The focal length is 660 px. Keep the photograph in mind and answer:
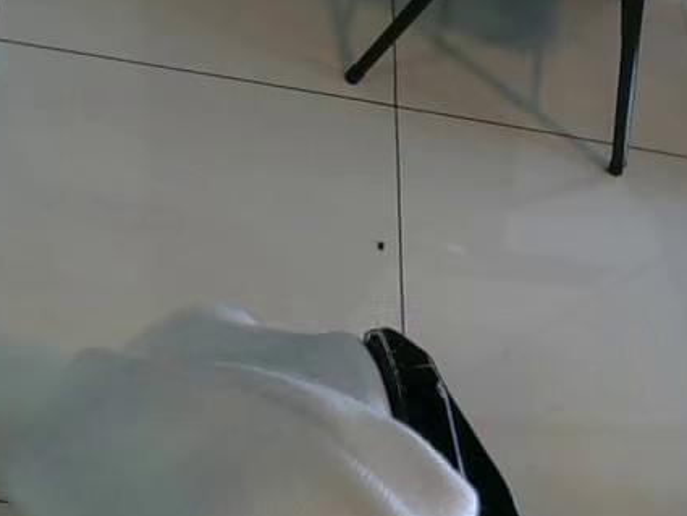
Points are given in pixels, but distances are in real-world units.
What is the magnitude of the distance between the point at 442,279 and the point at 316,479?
81.5cm

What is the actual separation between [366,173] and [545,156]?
11.54 inches

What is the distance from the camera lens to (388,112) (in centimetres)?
96.2

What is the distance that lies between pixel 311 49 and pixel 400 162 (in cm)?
21.9

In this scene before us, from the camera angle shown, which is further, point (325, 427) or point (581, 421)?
point (581, 421)

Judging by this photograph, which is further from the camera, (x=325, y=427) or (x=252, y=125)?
(x=252, y=125)

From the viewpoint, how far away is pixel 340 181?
2.945 feet

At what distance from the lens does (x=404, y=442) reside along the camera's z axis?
0.254 ft

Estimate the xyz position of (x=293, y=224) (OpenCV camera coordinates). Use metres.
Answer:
(-0.067, -0.044, 0.855)

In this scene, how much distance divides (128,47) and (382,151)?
379 mm

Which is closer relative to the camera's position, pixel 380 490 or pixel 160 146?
pixel 380 490

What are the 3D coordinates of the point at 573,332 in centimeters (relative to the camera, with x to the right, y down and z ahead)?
(31.0, 10.2, 89.2)

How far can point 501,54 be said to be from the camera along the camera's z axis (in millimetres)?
1067

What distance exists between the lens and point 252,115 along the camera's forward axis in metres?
0.900

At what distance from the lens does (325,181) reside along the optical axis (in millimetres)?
892

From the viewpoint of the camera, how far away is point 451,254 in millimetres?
896

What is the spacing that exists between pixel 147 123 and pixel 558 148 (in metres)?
0.611

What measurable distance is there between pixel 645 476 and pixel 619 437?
56 millimetres

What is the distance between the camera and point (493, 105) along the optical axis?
1.018 meters

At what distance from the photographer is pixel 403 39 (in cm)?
102.5

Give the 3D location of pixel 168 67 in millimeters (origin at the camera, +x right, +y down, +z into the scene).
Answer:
(-242, -263, 894)
